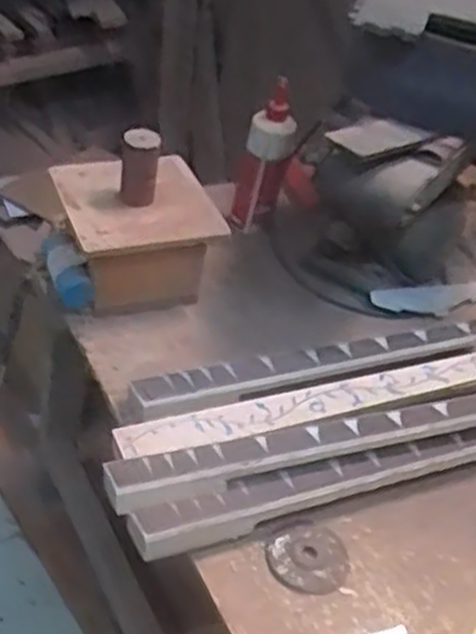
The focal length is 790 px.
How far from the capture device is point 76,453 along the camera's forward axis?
171.4 cm

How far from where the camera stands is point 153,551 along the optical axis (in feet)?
2.554

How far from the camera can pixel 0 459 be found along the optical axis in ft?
5.721

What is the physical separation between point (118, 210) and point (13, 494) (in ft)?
3.030

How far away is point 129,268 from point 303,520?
0.412 m

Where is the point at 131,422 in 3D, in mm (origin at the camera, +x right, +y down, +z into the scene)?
(-128, 127, 932)

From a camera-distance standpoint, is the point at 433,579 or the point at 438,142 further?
the point at 438,142

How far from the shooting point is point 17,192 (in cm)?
181.2

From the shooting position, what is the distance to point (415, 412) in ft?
3.123

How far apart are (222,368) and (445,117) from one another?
1.322ft

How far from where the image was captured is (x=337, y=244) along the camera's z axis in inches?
47.17

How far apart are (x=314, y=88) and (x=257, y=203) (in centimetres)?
101.3

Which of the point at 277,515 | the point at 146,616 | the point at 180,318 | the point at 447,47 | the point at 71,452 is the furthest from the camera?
the point at 71,452

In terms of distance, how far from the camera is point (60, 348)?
169.6 centimetres

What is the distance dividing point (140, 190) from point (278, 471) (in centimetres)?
41.4

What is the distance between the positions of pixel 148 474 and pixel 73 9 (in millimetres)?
1840

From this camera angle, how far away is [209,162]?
7.521 ft

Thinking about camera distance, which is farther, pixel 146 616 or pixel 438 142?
pixel 146 616

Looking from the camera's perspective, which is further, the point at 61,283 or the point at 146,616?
the point at 146,616

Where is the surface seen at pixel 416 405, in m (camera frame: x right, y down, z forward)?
(0.208, 0.108, 0.963)

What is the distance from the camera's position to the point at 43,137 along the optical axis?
7.366ft

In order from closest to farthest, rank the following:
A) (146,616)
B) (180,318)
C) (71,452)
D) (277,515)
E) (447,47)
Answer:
1. (277,515)
2. (447,47)
3. (180,318)
4. (146,616)
5. (71,452)

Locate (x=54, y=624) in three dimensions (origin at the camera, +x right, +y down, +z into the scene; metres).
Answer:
(-0.354, 0.599, 1.450)
